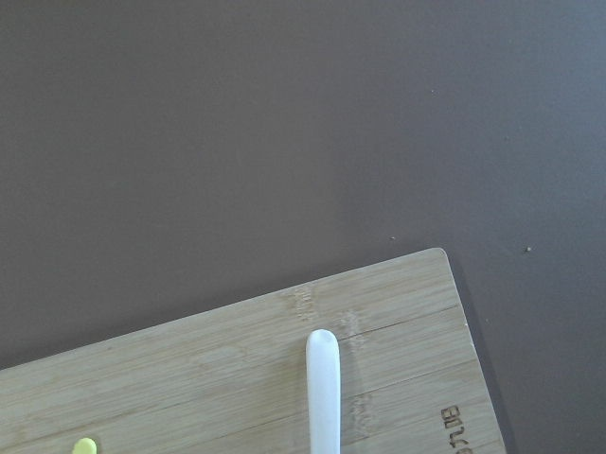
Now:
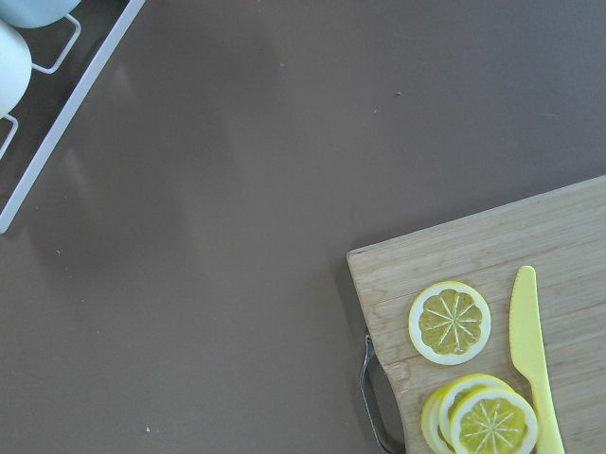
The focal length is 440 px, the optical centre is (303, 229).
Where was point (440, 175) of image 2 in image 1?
[6, 303]
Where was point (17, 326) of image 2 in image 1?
out of view
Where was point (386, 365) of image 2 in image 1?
out of view
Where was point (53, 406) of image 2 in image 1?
out of view
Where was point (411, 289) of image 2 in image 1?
out of view
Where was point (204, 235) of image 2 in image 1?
out of view
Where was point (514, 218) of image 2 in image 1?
[75, 371]
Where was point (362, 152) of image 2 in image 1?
out of view
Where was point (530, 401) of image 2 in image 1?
out of view
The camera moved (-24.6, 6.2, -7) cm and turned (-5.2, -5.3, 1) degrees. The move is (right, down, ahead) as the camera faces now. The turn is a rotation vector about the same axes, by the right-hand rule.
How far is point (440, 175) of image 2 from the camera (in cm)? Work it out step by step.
Same point in image 1: (6, 303)
Lens distortion: small
Corrected for the turn = (6, 303) rotated by (5.2, 5.3, -1) degrees = (66, 264)
Disparity in x = 66 - 440 = -374 px
Pixels from centre = 66 - 303 = -237 px
Depth = (focal length * move right - pixels from centre * move ahead) / disparity = (440 * (-24.6) - (-237) * (-7)) / (-374) = (-10824 - 1659) / (-374) = -12483 / (-374) = 33.4 cm
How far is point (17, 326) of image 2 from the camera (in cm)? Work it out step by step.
Same point in image 1: out of view, so can't triangulate
Estimated depth ~ 34.4 cm
